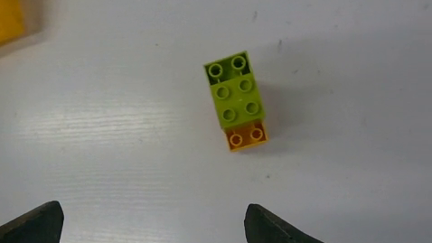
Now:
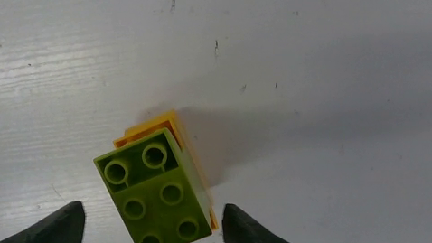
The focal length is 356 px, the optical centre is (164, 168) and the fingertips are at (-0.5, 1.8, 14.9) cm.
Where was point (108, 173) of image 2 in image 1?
[210, 71]
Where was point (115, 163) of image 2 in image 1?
[215, 65]
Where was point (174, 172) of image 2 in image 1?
[247, 75]
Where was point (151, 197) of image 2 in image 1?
[233, 86]
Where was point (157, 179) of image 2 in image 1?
[237, 77]
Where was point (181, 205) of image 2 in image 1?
[250, 92]
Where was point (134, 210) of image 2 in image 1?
[222, 93]
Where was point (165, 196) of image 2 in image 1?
[241, 86]
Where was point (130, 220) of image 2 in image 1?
[219, 99]
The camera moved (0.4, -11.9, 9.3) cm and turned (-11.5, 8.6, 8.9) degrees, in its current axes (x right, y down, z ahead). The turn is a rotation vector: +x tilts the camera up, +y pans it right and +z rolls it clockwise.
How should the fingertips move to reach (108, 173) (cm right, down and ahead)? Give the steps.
Same point in image 1: (210, 71)
Lens distortion: small
Without the rotation = (210, 71) rotated by (11.5, -8.6, -8.9) degrees = (135, -13)
Disparity in y = -13 − 173 = -186 px
Pixels from centre = -13 − 168 = -181 px
Depth = (focal length × move down − pixels from centre × move ahead) / disparity = (356 × (-11.9) − (-181) × 9.3) / (-186) = (-4236.4 − (-1683.3)) / (-186) = -2553.1 / (-186) = 13.7 cm
Right of the camera = (x − centre x) × depth / focal length = (108 − 164) × 13.7 / 356 = -2.2 cm
Down from the camera = (y − centre y) × depth / focal length = (173 − 168) × 13.7 / 356 = 0.2 cm
From the fingertips = (right, down, depth) − fingertips = (-2.2, 0.2, 13.7) − (-0.5, 1.8, 14.9) = (-1.7, -1.6, -1.2) cm
Would the fingertips close on that exact spot? no
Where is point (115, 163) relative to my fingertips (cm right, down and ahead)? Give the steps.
Same point in image 1: (215, 65)
Lens distortion: small
Without the rotation = (215, 65) rotated by (11.5, -8.6, -8.9) degrees = (140, -20)
Disparity in y = -20 − 163 = -183 px
Pixels from centre = -20 − 168 = -188 px
Depth = (focal length × move down − pixels from centre × move ahead) / disparity = (356 × (-11.9) − (-188) × 9.3) / (-183) = (-4236.4 − (-1748.4)) / (-183) = -2488 / (-183) = 13.6 cm
Right of the camera = (x − centre x) × depth / focal length = (115 − 164) × 13.6 / 356 = -1.9 cm
Down from the camera = (y − centre y) × depth / focal length = (163 − 168) × 13.6 / 356 = -0.2 cm
From the fingertips = (right, down, depth) − fingertips = (-1.9, -0.2, 13.6) − (-0.5, 1.8, 14.9) = (-1.4, -2.0, -1.3) cm
Would the fingertips close on that exact spot? no
